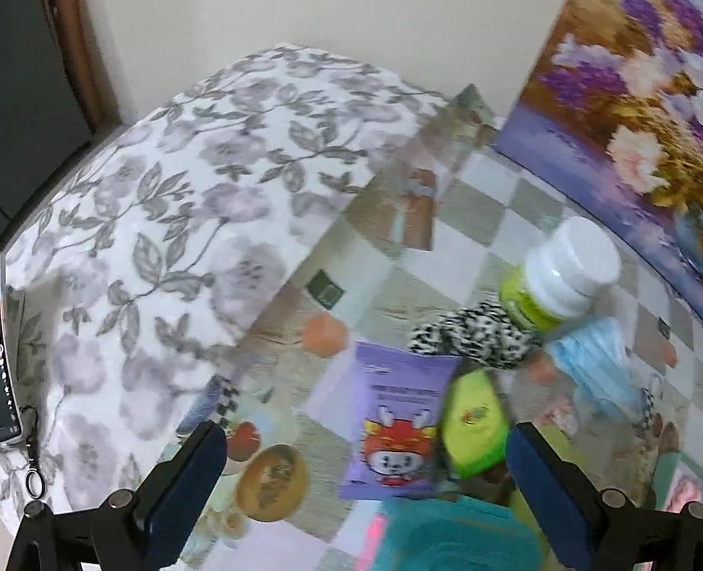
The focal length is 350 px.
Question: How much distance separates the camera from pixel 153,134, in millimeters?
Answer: That's 345mm.

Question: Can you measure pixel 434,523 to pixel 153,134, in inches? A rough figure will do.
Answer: roughly 18in

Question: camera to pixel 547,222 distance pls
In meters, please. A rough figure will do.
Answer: Estimated at 0.33m.

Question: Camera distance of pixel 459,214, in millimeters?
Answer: I'd say 315mm.

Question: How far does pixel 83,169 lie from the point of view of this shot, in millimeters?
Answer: It's 316mm away.

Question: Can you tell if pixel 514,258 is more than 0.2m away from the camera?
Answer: yep

